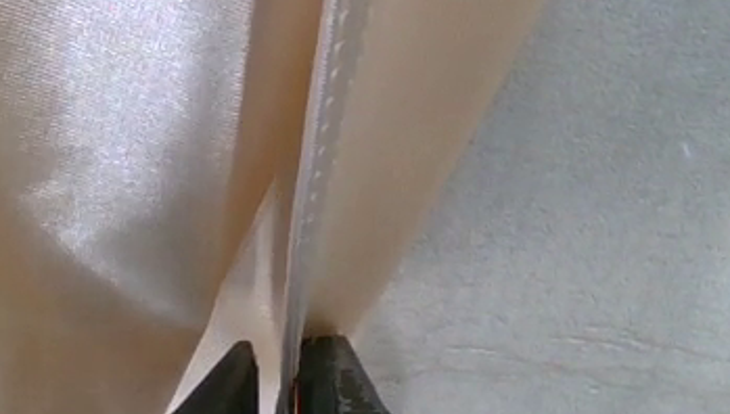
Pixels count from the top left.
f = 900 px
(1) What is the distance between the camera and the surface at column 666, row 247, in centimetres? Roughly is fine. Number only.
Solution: 17
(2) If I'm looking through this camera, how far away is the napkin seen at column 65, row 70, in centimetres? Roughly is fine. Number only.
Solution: 12
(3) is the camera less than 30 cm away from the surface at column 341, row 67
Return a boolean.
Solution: True
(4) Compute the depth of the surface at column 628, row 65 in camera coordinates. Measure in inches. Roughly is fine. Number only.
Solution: 5
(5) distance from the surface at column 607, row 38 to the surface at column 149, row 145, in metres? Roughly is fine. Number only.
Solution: 0.07
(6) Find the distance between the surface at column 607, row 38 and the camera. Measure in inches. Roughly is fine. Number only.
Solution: 5
